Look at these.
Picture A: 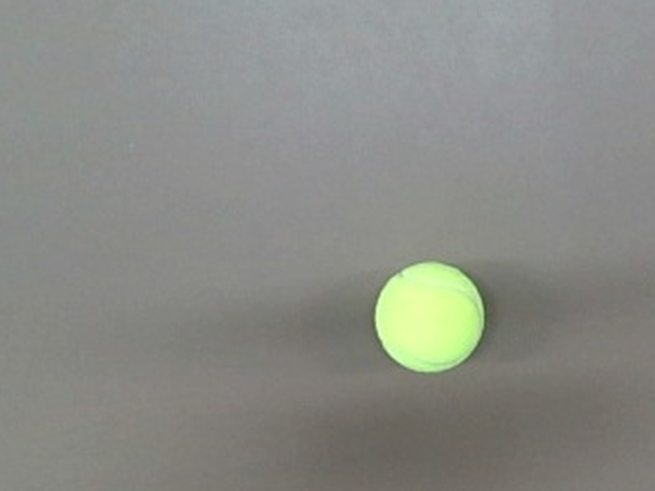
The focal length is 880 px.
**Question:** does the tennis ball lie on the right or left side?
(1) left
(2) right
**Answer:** 2

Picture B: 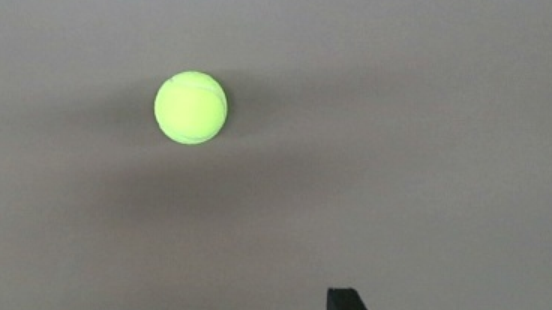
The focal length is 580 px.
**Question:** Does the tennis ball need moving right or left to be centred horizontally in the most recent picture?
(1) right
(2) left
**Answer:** 1

